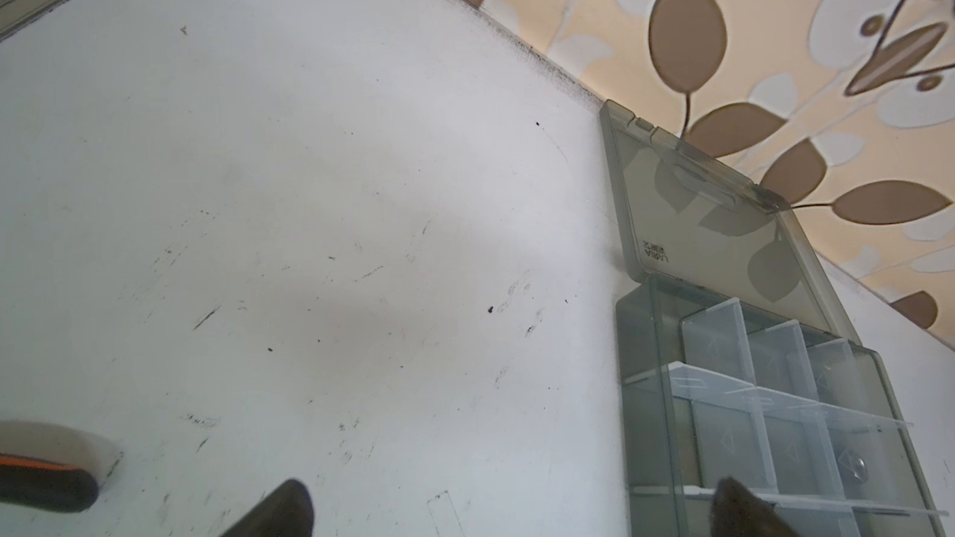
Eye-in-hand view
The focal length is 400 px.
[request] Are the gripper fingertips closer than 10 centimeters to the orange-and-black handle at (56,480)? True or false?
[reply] false
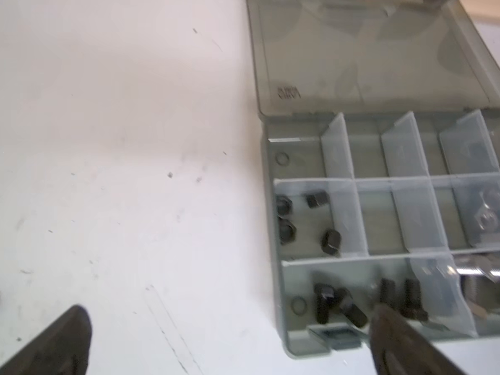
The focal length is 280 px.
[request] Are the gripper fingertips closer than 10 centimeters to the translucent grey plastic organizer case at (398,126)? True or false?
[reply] false
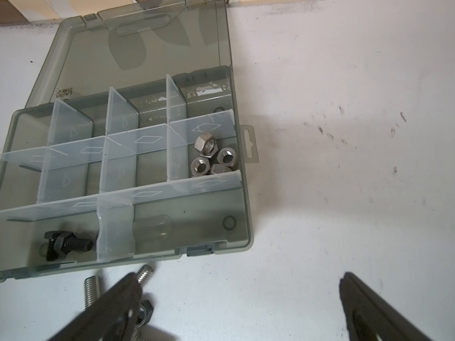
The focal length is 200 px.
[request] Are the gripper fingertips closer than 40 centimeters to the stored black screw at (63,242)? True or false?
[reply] true
